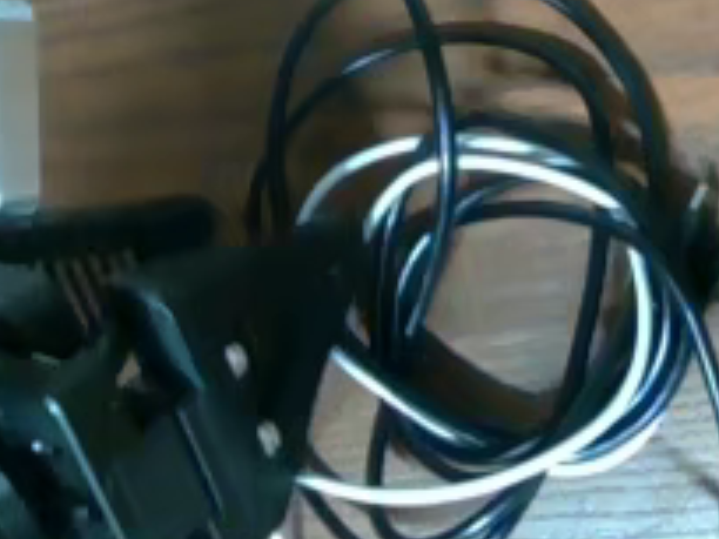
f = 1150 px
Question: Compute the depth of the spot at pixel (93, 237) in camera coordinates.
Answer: 11 inches

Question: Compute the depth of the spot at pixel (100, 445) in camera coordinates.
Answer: 8 inches

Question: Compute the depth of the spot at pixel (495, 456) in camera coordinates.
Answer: 11 inches

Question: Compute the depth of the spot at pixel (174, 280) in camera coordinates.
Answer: 9 inches

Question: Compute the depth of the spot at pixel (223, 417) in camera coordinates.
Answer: 9 inches

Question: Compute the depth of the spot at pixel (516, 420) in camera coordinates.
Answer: 12 inches

